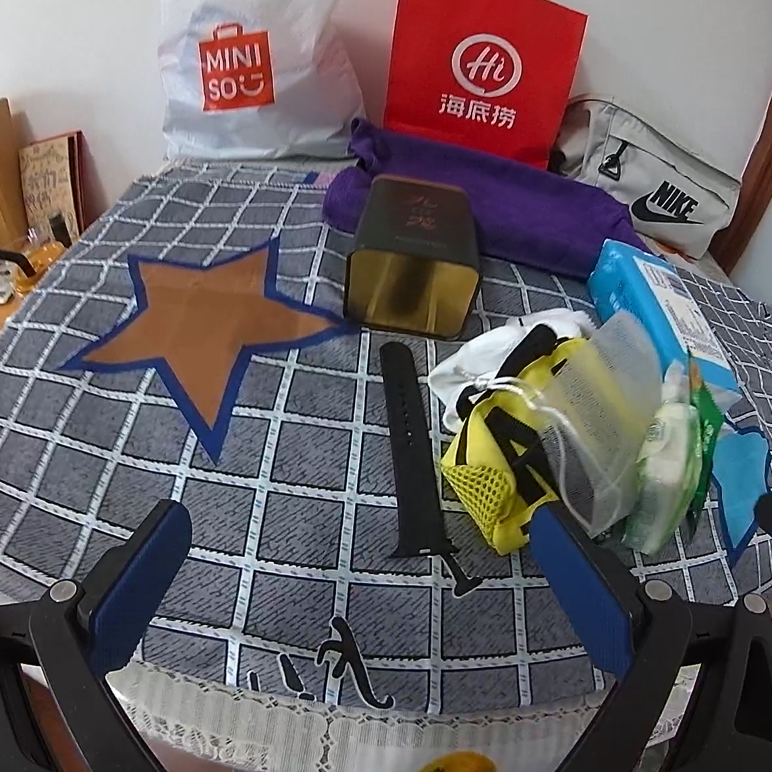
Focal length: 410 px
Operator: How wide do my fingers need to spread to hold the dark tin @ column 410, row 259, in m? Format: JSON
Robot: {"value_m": 0.075}
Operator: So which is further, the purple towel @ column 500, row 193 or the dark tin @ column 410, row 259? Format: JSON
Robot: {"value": "purple towel"}
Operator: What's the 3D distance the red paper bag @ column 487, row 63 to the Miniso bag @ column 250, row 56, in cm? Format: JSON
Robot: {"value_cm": 26.9}
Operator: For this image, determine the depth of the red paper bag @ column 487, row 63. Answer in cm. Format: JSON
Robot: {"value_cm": 34.4}
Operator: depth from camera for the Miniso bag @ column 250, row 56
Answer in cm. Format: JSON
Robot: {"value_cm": 29.3}
